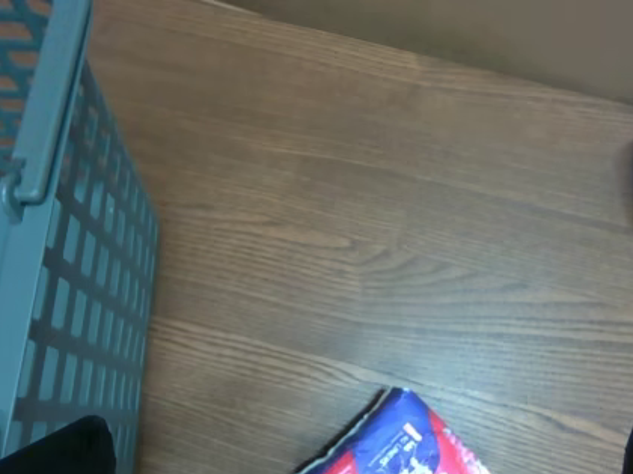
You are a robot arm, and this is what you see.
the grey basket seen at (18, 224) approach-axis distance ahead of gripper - 12.5 centimeters
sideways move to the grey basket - 14.6 centimeters to the left
